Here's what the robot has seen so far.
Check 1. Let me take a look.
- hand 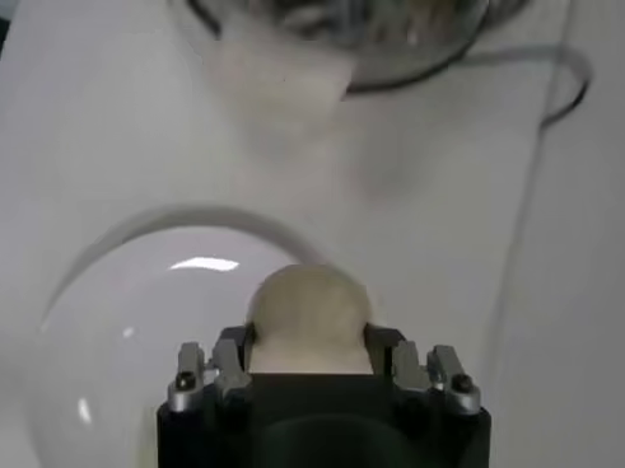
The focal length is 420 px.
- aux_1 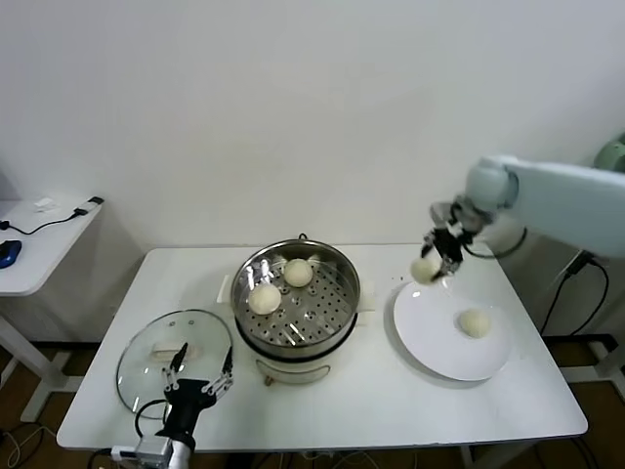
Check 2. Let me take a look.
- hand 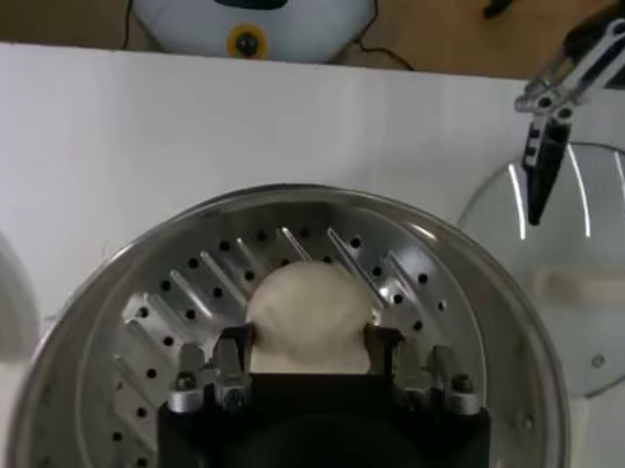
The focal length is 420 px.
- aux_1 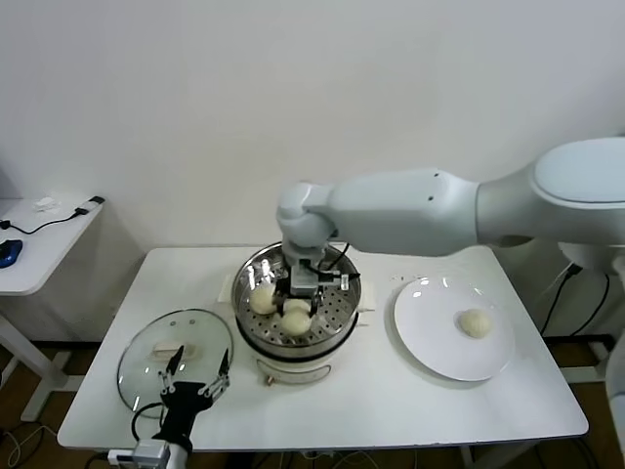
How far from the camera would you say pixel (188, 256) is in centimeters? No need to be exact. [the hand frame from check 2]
About 26 cm from the camera.
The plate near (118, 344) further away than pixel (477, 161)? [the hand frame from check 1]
nope
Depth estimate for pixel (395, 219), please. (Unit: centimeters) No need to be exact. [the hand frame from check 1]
Looks like 48 cm.
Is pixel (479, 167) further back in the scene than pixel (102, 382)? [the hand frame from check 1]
yep
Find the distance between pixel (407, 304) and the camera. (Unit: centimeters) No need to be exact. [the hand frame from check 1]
I'd estimate 49 cm.
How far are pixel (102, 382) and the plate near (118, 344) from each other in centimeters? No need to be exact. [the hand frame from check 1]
Roughly 4 cm in a straight line.
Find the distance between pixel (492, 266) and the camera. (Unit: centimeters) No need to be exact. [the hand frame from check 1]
Somewhere near 51 cm.
